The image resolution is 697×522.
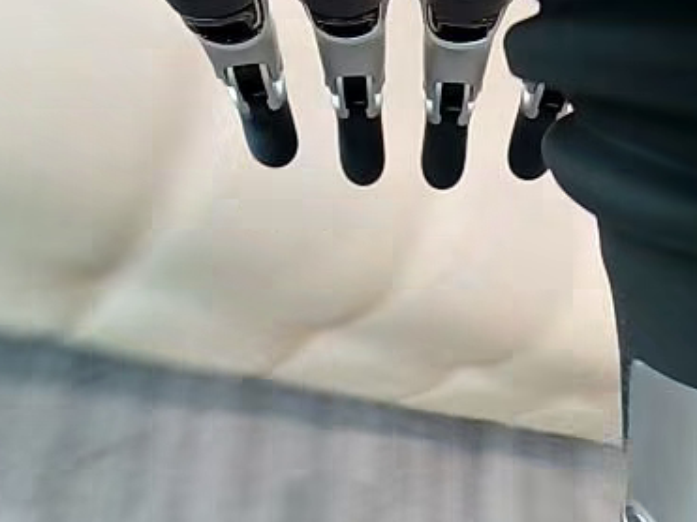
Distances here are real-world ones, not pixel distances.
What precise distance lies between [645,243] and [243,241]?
377 millimetres

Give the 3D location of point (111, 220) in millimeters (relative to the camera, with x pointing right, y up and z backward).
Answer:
(-149, 25, -393)

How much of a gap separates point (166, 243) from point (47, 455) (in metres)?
0.306

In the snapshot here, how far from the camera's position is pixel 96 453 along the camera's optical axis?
60.5 cm

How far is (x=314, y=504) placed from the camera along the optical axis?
2.354ft

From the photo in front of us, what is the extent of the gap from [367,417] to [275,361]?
25.8cm

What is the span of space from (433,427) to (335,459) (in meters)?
0.185

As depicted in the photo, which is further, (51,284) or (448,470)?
(448,470)

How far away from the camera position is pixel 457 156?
19.2 cm

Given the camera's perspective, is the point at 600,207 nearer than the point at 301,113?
Yes

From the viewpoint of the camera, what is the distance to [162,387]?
671 mm

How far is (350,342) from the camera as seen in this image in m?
0.557

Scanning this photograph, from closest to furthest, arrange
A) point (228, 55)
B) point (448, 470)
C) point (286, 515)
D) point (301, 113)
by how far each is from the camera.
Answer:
point (228, 55), point (301, 113), point (286, 515), point (448, 470)

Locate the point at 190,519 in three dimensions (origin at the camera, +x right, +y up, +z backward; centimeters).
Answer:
(-16.6, -27.6, -63.1)

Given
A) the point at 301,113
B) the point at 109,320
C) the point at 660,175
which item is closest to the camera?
the point at 660,175

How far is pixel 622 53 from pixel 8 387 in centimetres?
65.2

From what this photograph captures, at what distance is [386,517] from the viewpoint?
0.765 m

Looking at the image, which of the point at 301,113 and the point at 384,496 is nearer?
the point at 301,113

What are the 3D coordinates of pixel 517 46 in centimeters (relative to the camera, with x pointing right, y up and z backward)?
(1.9, 2.4, -6.6)

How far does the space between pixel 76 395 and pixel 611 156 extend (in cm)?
65.2

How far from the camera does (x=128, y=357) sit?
2.167 ft

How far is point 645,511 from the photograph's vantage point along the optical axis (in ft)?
0.245

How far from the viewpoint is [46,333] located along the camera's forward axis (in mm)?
586
